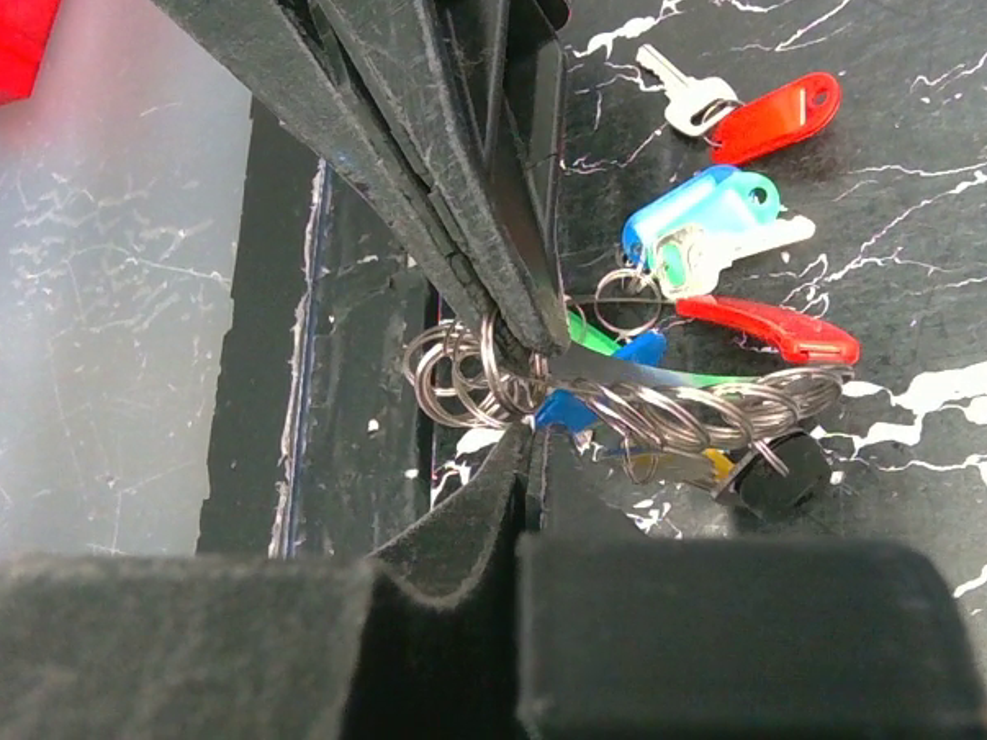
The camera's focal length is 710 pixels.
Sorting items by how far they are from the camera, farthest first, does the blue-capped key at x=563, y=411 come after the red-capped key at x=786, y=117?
yes
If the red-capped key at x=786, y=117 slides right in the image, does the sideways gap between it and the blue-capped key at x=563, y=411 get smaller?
no
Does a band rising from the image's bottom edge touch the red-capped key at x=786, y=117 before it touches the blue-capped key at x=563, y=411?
no
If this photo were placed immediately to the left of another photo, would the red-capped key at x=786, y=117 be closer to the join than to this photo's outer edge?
yes
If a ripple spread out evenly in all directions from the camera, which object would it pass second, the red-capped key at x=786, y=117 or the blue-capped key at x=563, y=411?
the red-capped key
